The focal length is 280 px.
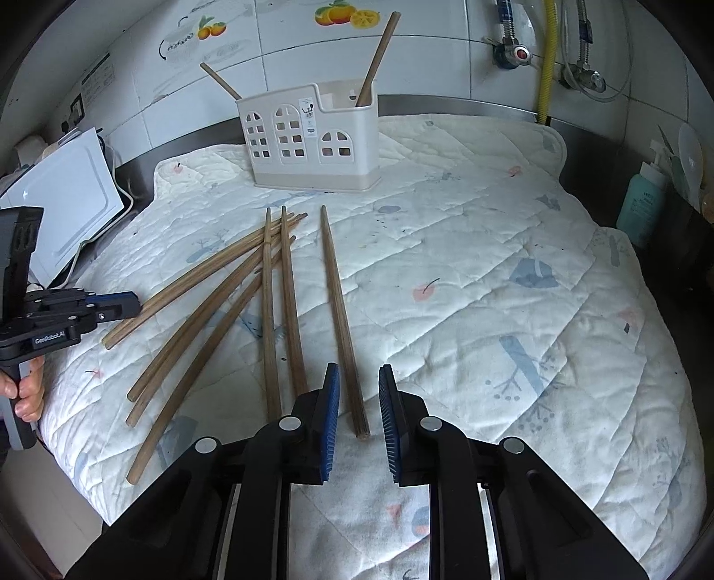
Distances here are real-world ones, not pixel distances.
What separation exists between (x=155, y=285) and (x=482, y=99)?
51.1 cm

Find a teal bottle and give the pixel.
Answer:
(643, 205)

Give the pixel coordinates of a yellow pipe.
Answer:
[547,58]

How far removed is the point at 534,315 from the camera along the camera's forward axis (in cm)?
16.0

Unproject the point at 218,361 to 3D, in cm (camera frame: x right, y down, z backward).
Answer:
(-9.0, 3.7, -16.2)

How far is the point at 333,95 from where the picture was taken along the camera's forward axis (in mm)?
281

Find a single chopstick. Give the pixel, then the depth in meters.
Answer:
(339, 312), 0.176 meters

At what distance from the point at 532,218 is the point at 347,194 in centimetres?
22.0

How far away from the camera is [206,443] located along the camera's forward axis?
6.4 cm

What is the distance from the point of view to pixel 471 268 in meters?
0.20

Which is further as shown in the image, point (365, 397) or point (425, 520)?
point (365, 397)

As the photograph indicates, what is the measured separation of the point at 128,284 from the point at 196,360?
18.4 centimetres

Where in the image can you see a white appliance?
[67, 201]

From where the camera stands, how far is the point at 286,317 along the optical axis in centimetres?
17.6

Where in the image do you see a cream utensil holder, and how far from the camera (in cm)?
(313, 138), 28.2 cm

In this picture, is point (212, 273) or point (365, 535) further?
point (212, 273)

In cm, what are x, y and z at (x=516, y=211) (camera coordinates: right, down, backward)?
(18.3, -10.6, -26.3)

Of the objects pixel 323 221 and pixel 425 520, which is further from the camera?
pixel 323 221

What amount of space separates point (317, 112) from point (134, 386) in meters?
0.32

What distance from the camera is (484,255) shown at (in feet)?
0.69

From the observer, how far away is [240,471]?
63 mm

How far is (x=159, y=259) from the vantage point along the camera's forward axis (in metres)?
0.26
